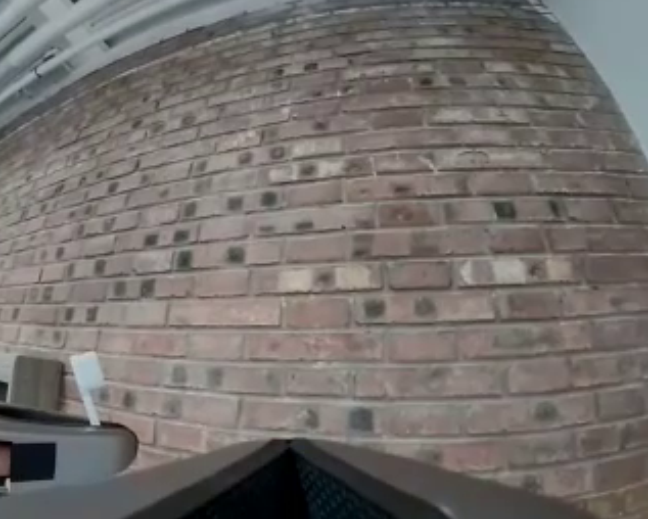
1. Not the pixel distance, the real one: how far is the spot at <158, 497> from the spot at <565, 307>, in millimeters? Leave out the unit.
609
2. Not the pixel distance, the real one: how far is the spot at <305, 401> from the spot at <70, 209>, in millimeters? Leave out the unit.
855
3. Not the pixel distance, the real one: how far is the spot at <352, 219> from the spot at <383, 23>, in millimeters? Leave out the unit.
679
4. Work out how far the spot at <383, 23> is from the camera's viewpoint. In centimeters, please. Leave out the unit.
81.8
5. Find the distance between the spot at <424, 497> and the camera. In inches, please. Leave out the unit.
2.4
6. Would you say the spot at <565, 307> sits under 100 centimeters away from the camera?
Yes.
